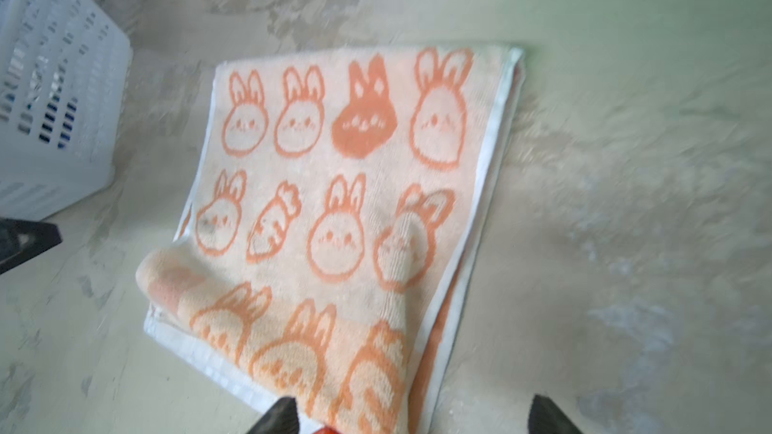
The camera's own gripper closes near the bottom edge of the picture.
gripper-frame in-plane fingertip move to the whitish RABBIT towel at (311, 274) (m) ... 0.065 to the left; 0.031 down
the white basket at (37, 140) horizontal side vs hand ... left
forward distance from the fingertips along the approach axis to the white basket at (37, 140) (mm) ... 233
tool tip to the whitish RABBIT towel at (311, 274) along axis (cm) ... 12.0
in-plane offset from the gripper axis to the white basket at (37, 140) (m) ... 0.330 to the left; 0.029 up
